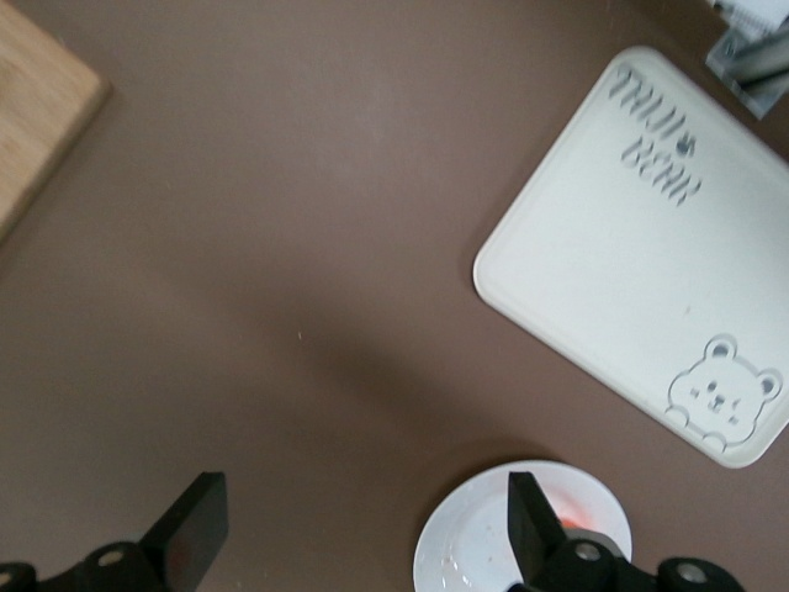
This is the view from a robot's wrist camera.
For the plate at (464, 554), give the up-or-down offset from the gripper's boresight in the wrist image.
down 23.2 cm
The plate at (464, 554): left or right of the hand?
right
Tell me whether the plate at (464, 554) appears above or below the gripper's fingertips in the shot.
below
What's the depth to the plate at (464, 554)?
49.9 cm
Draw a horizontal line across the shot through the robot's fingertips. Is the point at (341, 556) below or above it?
below
